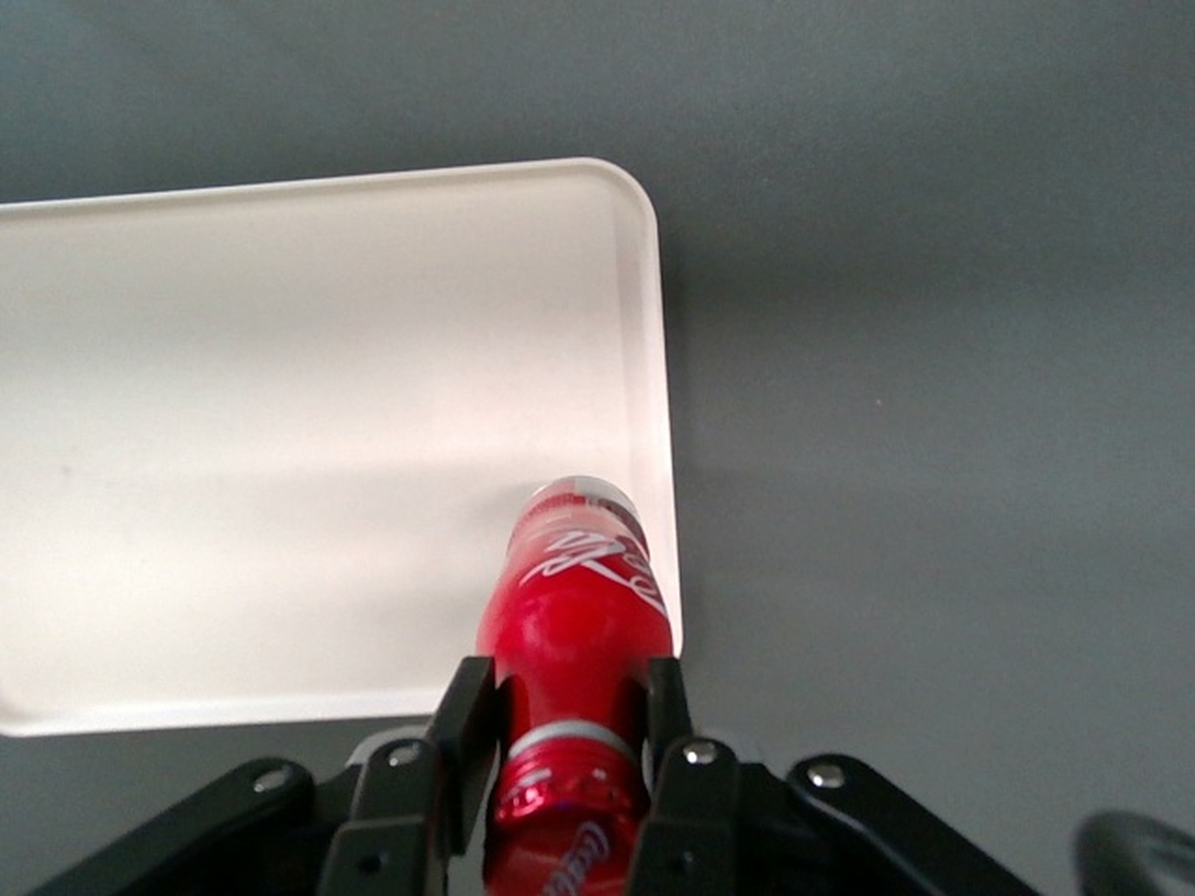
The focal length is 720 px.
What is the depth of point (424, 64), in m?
0.335
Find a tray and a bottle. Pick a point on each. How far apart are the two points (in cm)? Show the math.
Tray: at (288, 400), depth ≈ 35.5 cm
Bottle: at (574, 620), depth ≈ 15.3 cm
Gap across the image ≈ 16.2 cm
Depth gap = 35.5 - 15.3 = 20.2 cm
Straight-line distance = √(gap across the image² + depth gap²) = √(16.2² + 20.2²) = 25.9 cm
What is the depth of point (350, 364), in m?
0.353
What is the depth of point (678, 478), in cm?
35.9
